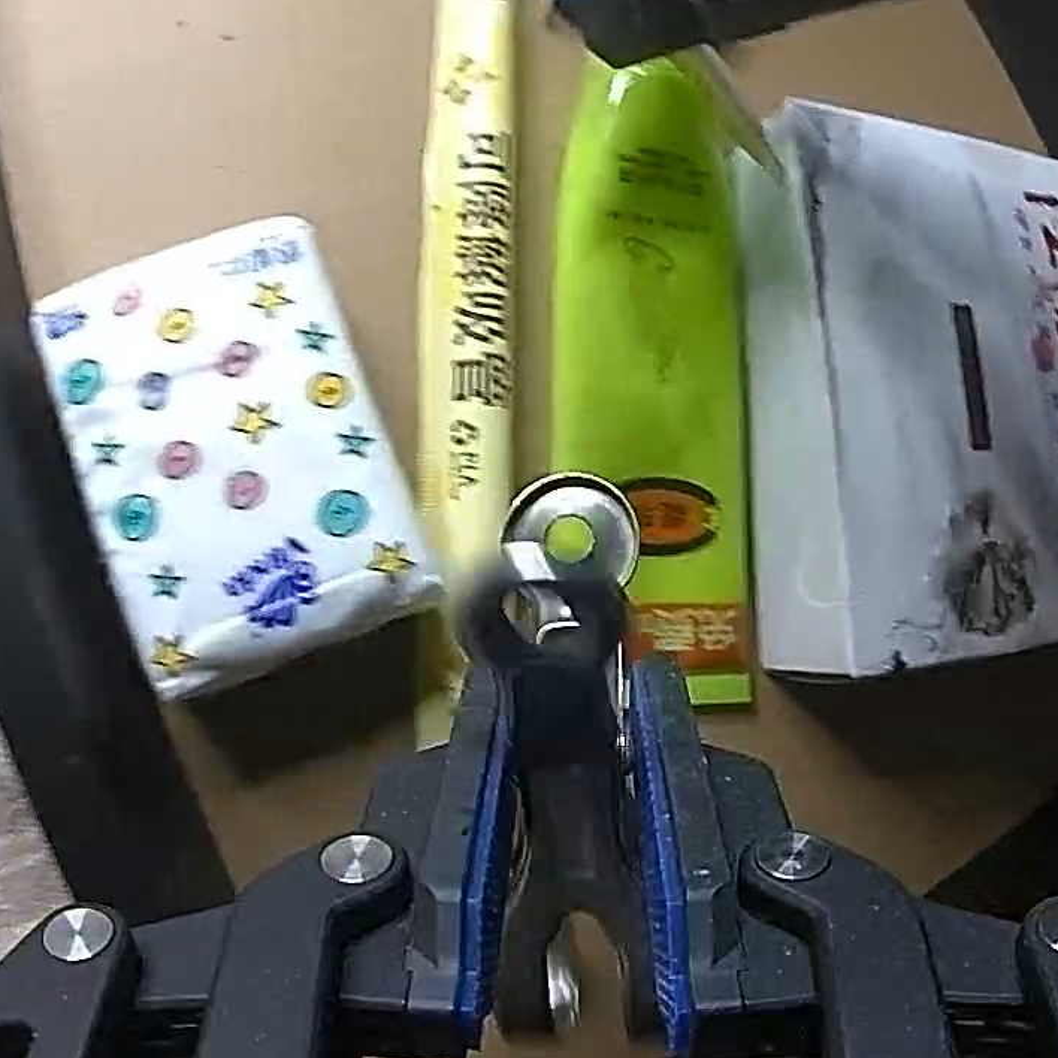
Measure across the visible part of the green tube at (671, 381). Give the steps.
Physical size ≈ 4.2 cm
Endpoints: (553, 385), (741, 380)
Size in pixels = sqrt((741 - 553)^2 + (385 - 380)^2) = 188 px
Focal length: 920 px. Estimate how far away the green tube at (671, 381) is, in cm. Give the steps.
Depth = focal length * physical size / size in pixels = 920 * 4.2 / 188 = 20.6 cm
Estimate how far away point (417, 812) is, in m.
0.084
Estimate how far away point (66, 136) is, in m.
0.173
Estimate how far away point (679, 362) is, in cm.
19.8
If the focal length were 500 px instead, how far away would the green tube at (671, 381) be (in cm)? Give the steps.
Depth = focal length * physical size / size in pixels = 500 * 4.2 / 188 = 11.2 cm
